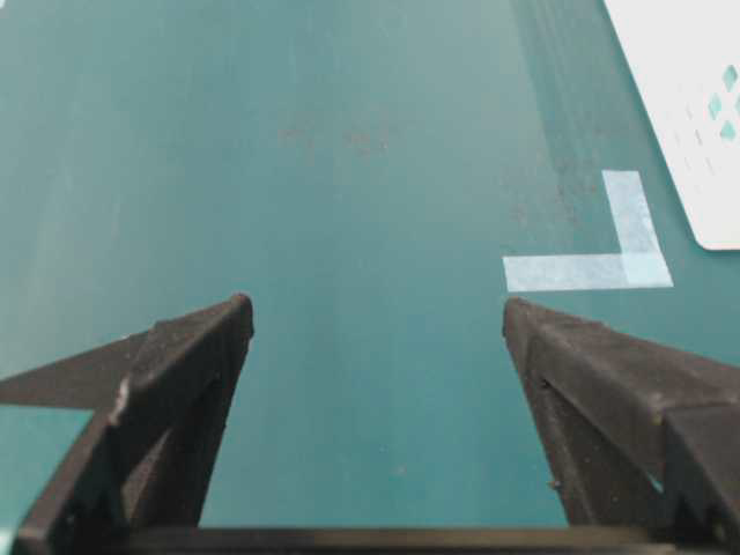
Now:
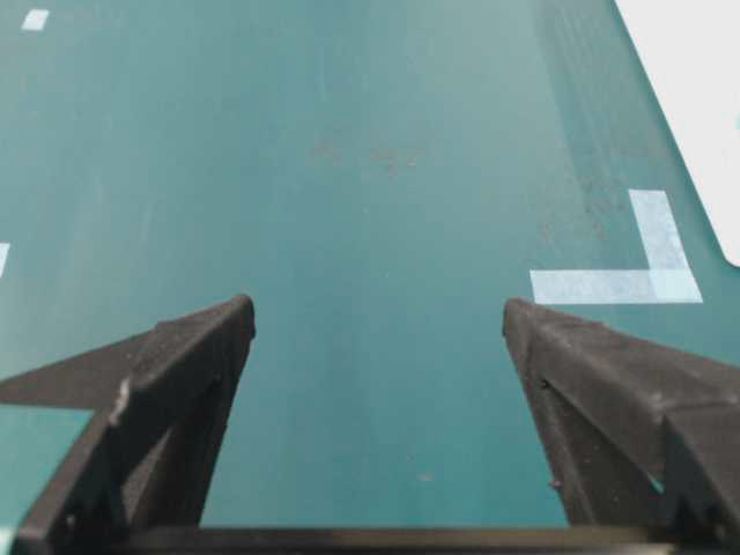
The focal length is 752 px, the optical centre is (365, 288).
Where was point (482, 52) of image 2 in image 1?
[456, 26]
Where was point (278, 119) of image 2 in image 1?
[248, 102]
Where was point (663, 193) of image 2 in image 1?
[636, 174]
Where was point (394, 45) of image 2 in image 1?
[366, 20]
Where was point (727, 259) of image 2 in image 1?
[699, 241]
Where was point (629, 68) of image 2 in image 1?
[605, 41]
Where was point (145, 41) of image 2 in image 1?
[109, 19]
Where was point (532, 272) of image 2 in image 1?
[505, 258]
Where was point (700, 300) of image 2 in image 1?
[670, 284]
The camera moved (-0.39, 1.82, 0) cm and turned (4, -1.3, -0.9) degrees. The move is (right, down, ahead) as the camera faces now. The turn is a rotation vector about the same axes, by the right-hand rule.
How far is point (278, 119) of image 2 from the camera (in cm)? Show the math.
Same point in image 1: (248, 102)
Lens distortion: small
Corrected for the turn = (248, 102) rotated by (-4, 1.3, 0.9) degrees = (269, 156)
Parallax in y = 156 - 119 = 37 px
Pixels from centre = 156 - 288 = -132 px
Depth = (focal length * move down - pixels from centre * move ahead) / parallax = (752 * 1.82 - (-132) * 0) / 37 = (1368.64 - 0) / 37 = 1368.64 / 37 = 37.0 cm
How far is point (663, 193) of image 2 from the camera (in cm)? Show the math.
Same point in image 1: (636, 174)
Lens distortion: small
Corrected for the turn = (636, 174) rotated by (-4, 1.3, 0.9) degrees = (655, 231)
Parallax in y = 231 - 193 = 38 px
Pixels from centre = 231 - 288 = -57 px
Depth = (focal length * move down - pixels from centre * move ahead) / parallax = (752 * 1.82 - (-57) * 0) / 38 = (1368.64 - 0) / 38 = 1368.64 / 38 = 36.0 cm
